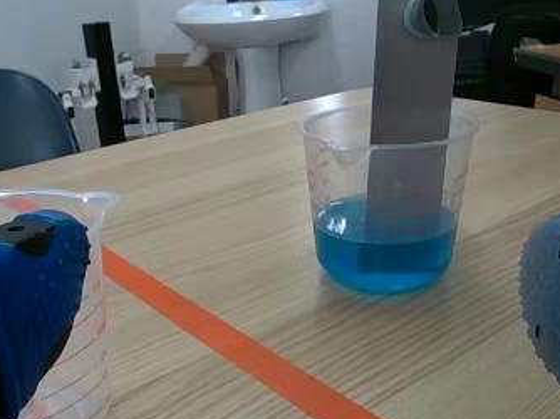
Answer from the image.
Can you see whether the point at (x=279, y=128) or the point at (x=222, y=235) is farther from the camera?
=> The point at (x=279, y=128)
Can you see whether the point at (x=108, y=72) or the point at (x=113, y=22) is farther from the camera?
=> The point at (x=113, y=22)
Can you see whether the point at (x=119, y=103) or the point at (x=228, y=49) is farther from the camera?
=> The point at (x=228, y=49)
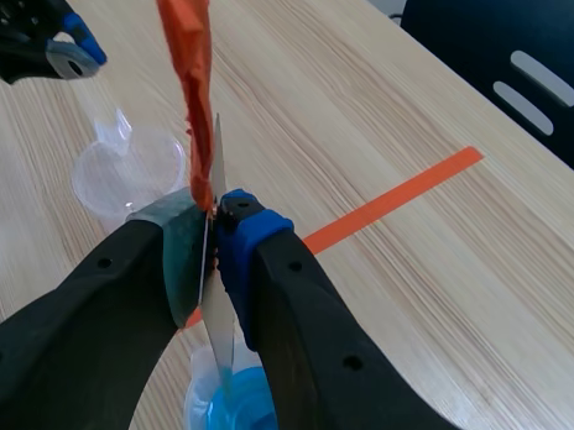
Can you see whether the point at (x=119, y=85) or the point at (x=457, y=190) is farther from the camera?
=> The point at (x=119, y=85)
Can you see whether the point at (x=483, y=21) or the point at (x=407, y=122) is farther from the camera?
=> The point at (x=483, y=21)
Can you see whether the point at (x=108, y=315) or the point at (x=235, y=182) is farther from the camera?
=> The point at (x=235, y=182)
